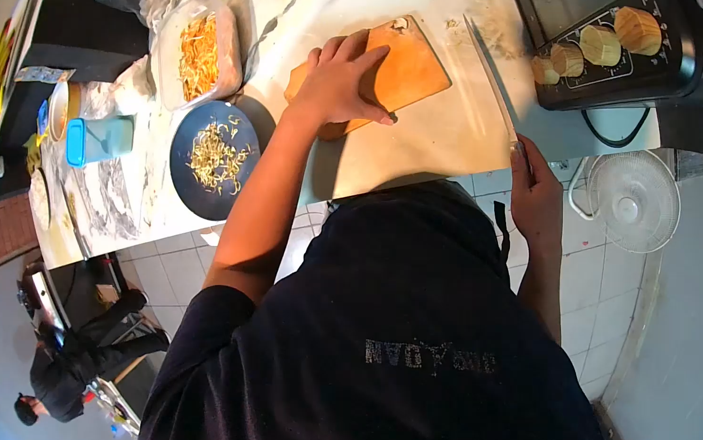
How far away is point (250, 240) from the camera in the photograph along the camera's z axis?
320mm

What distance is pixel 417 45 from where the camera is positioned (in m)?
0.366

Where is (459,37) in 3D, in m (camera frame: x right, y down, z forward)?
(0.161, -0.282, 0.363)

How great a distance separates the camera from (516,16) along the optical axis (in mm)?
330

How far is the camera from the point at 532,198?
29.8cm

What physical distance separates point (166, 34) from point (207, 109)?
0.253 metres

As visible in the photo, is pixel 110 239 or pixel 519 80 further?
pixel 110 239

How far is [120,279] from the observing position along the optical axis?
1874 mm

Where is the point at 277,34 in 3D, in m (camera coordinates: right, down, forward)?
(-0.129, -0.312, 0.408)

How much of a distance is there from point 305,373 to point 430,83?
1.335ft

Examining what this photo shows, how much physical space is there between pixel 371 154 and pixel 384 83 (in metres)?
0.111

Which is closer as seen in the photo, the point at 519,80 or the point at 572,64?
the point at 572,64

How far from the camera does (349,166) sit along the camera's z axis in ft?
1.474

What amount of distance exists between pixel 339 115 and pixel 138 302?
2564 mm

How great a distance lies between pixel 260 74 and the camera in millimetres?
432

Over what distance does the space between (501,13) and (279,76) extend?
14.98 inches

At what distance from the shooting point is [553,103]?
321 millimetres

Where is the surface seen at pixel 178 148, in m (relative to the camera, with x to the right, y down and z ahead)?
(-0.314, -0.128, 0.448)

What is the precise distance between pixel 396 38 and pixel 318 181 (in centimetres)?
25.6

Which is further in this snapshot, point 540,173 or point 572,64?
point 540,173

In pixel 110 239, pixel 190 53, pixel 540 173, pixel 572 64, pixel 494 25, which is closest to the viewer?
pixel 572 64

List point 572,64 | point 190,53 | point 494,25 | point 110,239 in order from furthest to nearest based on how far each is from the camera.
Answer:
point 110,239 > point 190,53 > point 494,25 > point 572,64

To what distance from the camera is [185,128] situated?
1.423 feet
